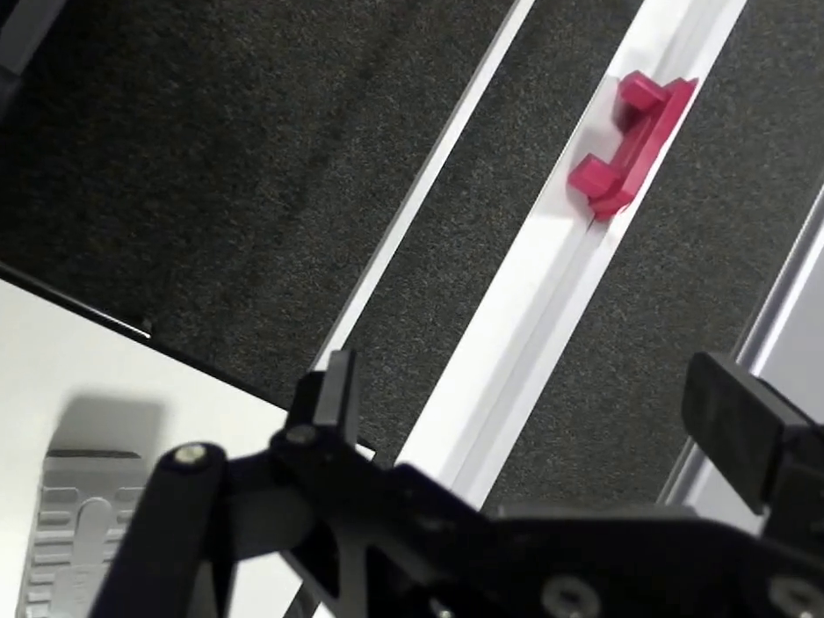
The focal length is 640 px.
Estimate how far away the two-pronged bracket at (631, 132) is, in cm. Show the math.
Physical size ≈ 12.1 cm
Edges: (590, 209), (658, 85)
Size in the image = √((658 − 590)² + (209 − 85)²) = 141 px
Distance = focal length × physical size / size in the image = 640 × 12.1 / 141 = 54.9 cm
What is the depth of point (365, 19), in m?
1.092
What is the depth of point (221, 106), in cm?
101.4
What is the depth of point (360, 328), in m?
1.166
